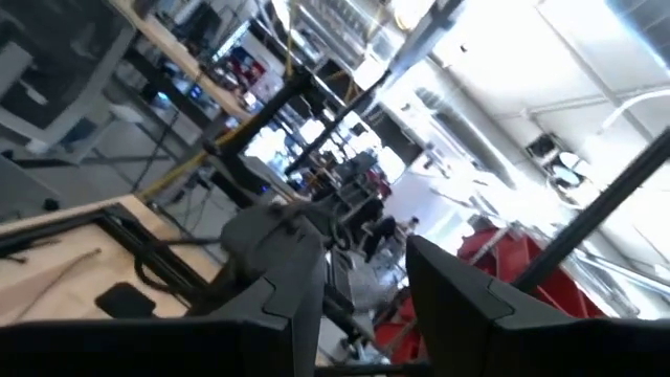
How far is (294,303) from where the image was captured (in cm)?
6.3

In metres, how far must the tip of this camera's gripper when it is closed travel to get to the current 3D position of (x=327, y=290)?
1.022

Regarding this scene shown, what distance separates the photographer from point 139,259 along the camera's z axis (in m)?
0.671

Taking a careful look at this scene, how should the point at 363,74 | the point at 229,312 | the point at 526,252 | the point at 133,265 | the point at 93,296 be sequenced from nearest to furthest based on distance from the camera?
the point at 229,312 → the point at 93,296 → the point at 133,265 → the point at 526,252 → the point at 363,74

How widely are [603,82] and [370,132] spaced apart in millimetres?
2705

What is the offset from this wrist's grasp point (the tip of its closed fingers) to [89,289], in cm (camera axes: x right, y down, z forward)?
(-40.2, 13.5, 42.0)

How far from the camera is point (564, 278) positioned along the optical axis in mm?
2141

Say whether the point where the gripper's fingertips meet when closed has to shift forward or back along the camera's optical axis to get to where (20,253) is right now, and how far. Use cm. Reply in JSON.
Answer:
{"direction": "forward", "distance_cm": 38.0}

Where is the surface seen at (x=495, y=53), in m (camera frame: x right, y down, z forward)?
(1.537, -1.341, 3.276)

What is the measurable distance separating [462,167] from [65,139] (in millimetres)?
4061

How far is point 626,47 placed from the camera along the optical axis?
7.368 ft

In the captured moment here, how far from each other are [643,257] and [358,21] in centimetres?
426.0

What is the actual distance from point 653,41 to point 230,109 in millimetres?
2484

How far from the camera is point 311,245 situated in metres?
0.096

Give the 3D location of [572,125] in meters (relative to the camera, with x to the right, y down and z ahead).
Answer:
(2.231, -0.634, 3.198)

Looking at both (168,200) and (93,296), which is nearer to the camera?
(93,296)

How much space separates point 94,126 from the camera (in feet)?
4.992

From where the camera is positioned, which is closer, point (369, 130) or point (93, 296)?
point (93, 296)

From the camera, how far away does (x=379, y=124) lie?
4754mm

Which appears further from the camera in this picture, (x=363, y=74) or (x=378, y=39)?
(x=363, y=74)

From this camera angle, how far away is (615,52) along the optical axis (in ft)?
7.667

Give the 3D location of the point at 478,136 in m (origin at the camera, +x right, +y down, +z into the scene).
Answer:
(1.709, -0.667, 4.092)

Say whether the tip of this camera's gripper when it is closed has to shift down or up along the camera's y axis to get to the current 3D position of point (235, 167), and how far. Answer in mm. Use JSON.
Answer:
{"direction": "up", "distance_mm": 96}

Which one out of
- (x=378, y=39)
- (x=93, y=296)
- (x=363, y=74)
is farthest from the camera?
(x=363, y=74)

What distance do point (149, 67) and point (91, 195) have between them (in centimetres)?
131.2

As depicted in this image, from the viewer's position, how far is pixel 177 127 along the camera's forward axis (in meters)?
2.941

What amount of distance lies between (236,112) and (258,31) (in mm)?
2905
